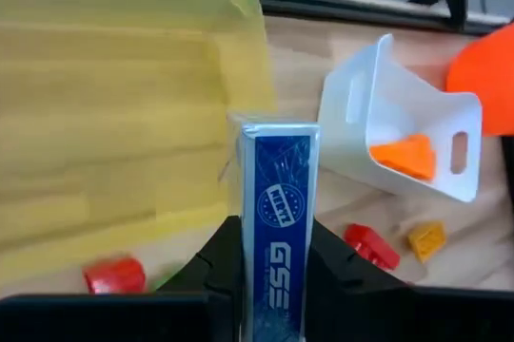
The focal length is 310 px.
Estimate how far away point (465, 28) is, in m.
0.492
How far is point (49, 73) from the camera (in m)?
0.241
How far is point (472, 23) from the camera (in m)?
0.493
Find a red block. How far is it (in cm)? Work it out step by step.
Position in the image: (114, 275)
Edge pixels: (84, 275), (144, 275)
Span in the image = 144 - 84 = 60 px
True span ≈ 4.5 cm
Depth = focal length × true span / span in the image = 310 × 4.5 / 60 = 23.2 cm
